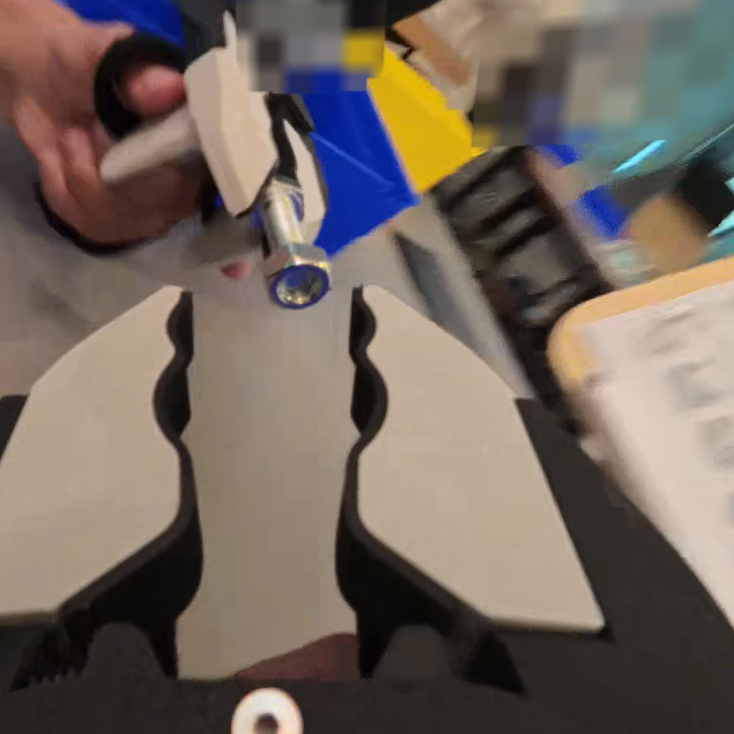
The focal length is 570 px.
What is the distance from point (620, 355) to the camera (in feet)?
1.505

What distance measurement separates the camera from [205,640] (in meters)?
0.249

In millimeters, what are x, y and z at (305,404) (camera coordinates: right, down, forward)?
(-48, 24, 391)

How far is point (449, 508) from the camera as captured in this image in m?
0.078

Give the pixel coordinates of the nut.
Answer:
(300, 286)

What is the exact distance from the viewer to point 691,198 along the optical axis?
7.973 feet

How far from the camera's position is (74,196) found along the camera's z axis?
0.719 ft

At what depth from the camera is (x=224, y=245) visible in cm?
20.4

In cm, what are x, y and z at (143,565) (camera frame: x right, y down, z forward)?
(-2.7, 2.3, 6.5)

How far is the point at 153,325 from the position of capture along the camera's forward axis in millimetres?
103

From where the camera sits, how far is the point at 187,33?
6.83 inches

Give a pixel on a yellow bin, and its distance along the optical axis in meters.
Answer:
(410,111), 0.710 meters
